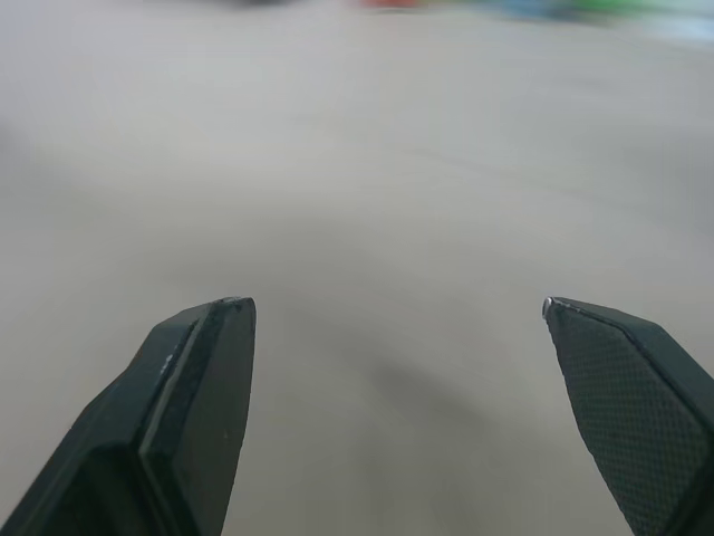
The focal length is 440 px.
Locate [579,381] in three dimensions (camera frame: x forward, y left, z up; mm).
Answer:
(86, -44, -23)

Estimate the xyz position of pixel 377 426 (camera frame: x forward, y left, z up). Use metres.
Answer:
(0.108, -0.005, -0.039)

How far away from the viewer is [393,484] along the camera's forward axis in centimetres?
9.2

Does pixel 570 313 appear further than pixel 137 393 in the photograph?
Yes

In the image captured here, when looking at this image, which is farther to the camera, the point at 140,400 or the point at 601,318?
the point at 601,318

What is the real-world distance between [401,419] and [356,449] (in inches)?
0.59

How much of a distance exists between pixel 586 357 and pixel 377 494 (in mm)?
50

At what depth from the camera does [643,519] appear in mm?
66

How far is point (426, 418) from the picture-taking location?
0.360 ft

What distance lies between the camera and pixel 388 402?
11.5 cm

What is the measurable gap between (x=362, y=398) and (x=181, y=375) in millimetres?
62

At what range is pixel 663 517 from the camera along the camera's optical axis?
62 millimetres

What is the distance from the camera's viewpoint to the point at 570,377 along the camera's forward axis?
9.0 cm

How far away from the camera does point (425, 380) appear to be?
0.120 metres

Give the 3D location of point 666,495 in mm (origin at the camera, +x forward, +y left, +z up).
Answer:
(62, -44, -33)

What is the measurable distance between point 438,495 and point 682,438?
0.045m

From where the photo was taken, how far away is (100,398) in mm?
60

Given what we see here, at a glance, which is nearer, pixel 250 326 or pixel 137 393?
pixel 137 393

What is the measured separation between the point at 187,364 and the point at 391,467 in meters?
0.055

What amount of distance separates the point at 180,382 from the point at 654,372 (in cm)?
7.0

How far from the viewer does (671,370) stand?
6.4 cm
